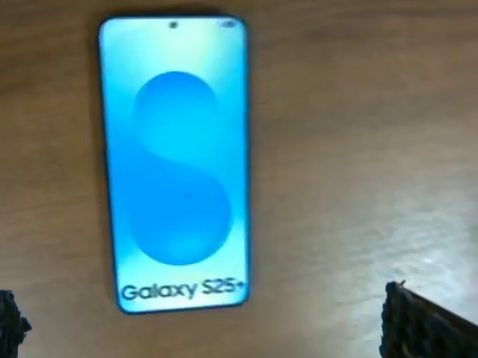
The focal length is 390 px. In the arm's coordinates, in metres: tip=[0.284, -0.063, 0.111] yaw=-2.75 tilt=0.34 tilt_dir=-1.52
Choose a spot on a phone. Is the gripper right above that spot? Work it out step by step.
Phone: pixel (173, 56)
Going straight down, the gripper lands at: (176, 209)
Gap right in the picture ~ -0.002 m
Gap up in the picture ~ 0.080 m
Picture right, in the arm's axes = (cos(yaw), sin(yaw)) = (cos(-2.75), sin(-2.75)) = (-0.924, -0.382)
Picture up, in the arm's axes = (-sin(yaw), cos(yaw)) = (0.382, -0.924)
Move = gap right * picture right + gap up * picture up = -0.002 * (-0.924, -0.382) + 0.080 * (0.382, -0.924) = (0.032, -0.073) m
Target = tip + move = (0.284, -0.063) + (0.032, -0.073) = (0.316, -0.136) m
Length of the move = sqrt(0.032**2 + (-0.073)**2) = 0.080 m
Lined up (within 0.02 m)? 0.080 >= 0.02, so no
